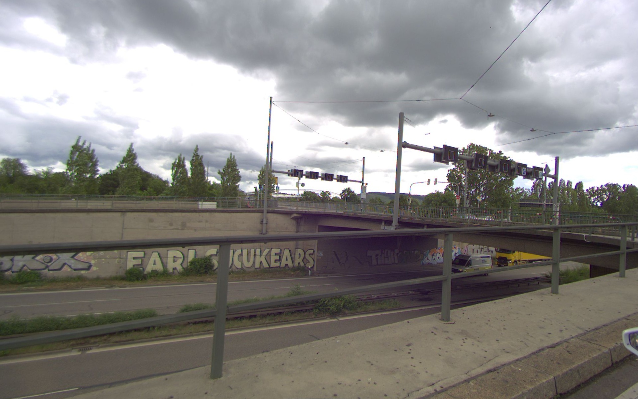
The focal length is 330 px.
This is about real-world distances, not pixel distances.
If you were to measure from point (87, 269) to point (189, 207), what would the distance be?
31.0ft

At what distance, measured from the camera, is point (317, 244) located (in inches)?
1509

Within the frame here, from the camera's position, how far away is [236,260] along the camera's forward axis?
33.9 m

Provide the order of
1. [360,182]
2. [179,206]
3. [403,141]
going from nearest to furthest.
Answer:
[403,141] < [179,206] < [360,182]

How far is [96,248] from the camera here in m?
27.9

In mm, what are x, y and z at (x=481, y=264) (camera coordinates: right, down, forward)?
(20247, 7622, 41231)

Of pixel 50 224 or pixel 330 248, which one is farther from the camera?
pixel 330 248

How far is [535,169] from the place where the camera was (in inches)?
1378

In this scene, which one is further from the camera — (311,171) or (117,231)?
(311,171)

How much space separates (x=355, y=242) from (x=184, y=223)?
66.3ft

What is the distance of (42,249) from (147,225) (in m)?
7.59

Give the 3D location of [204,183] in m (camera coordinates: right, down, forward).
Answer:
(-17.21, -2.66, 48.22)

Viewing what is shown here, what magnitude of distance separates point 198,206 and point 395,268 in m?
24.5

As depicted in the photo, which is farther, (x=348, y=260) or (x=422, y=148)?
(x=348, y=260)

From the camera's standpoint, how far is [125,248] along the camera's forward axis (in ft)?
95.0

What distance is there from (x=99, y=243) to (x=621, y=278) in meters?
33.0

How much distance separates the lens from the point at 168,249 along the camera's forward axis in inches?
1209

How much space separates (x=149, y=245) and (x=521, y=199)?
8154 cm

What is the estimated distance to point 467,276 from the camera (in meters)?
37.7

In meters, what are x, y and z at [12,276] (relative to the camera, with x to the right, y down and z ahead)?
(-23.47, 5.47, 24.86)

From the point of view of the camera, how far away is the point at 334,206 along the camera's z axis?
1293 inches

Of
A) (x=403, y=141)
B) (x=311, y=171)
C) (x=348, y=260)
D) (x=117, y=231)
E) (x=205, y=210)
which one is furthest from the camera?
(x=311, y=171)

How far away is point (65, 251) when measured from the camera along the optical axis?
87.9 feet
